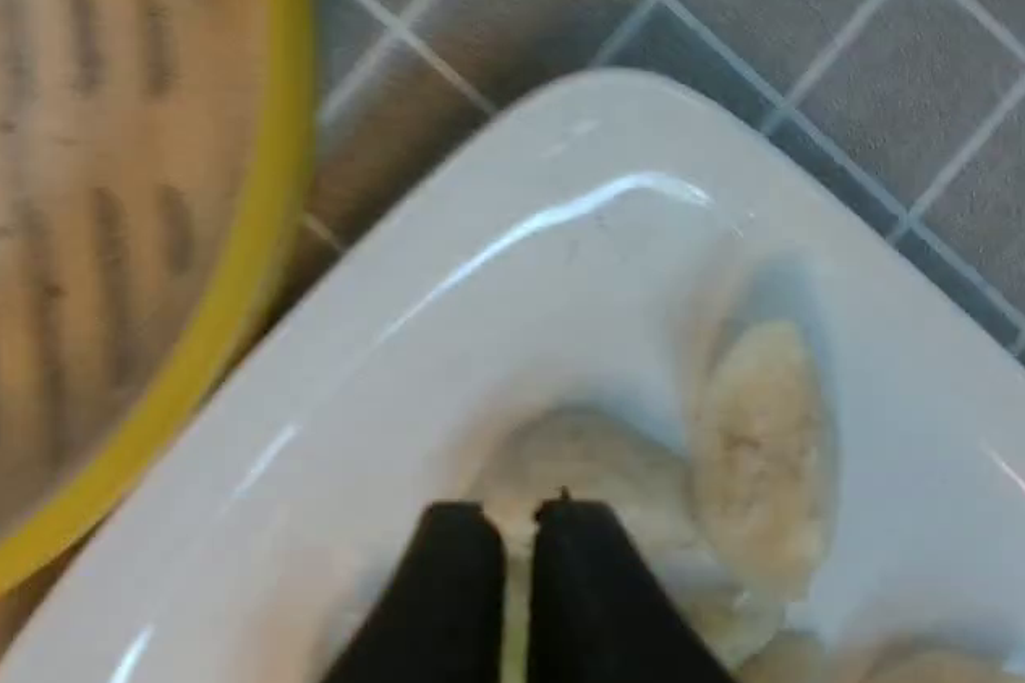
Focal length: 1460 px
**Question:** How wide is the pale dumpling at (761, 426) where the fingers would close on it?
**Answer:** ~3.0 cm

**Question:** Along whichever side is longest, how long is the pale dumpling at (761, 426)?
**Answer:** ~5.9 cm

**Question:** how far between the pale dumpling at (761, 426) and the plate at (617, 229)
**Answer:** ~5.3 cm

